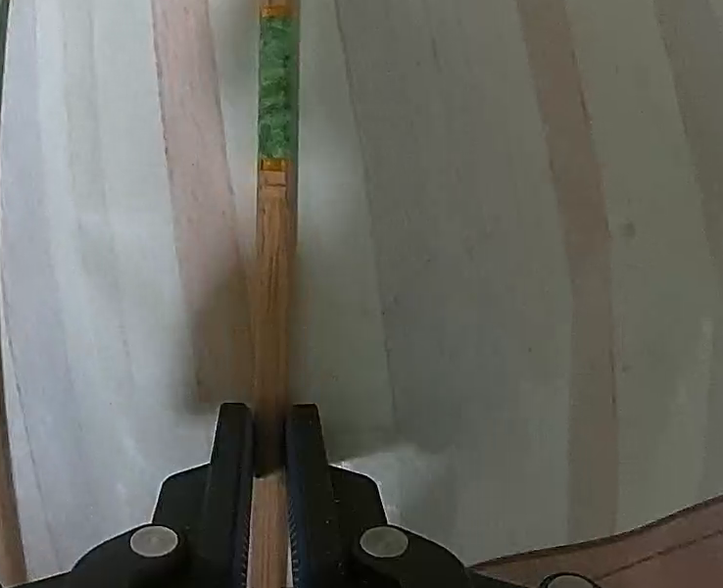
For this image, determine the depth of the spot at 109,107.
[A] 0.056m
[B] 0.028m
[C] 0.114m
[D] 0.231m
[C] 0.114m
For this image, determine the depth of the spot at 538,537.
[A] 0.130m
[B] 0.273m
[A] 0.130m
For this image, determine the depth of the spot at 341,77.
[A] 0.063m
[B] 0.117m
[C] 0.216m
[B] 0.117m
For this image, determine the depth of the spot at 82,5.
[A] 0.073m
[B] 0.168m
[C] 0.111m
[C] 0.111m
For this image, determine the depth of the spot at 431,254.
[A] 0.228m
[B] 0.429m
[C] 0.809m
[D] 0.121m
[D] 0.121m
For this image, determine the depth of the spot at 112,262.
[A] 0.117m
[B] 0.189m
[A] 0.117m
